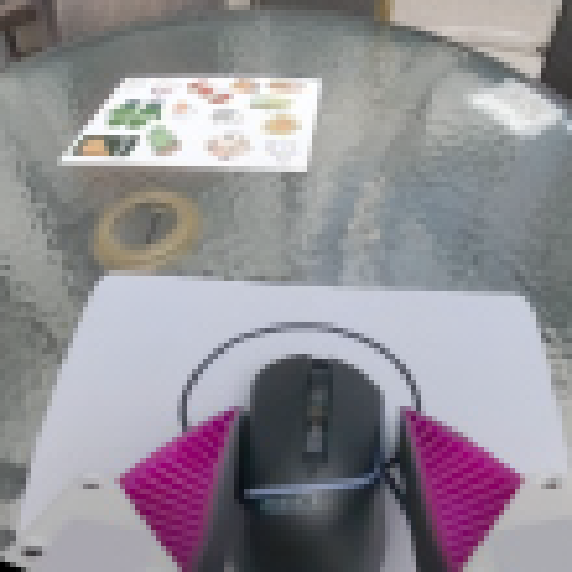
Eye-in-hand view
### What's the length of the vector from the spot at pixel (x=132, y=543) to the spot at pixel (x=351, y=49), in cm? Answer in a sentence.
Going straight from the spot at pixel (x=132, y=543) to the spot at pixel (x=351, y=49) covers 52.3 centimetres.

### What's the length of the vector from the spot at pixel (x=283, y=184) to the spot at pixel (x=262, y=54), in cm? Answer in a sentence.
Going straight from the spot at pixel (x=283, y=184) to the spot at pixel (x=262, y=54) covers 23.8 centimetres.

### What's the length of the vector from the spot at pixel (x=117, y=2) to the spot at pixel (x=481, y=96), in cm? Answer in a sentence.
Going straight from the spot at pixel (x=117, y=2) to the spot at pixel (x=481, y=96) covers 104.4 centimetres.

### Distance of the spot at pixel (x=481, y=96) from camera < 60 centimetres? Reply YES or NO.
YES

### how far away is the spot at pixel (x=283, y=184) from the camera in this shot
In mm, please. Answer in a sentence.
In this image, the depth of the spot at pixel (x=283, y=184) is roughly 322 millimetres.

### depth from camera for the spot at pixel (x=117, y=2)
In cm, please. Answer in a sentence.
From where the picture was taken, the spot at pixel (x=117, y=2) is about 98.7 centimetres away.

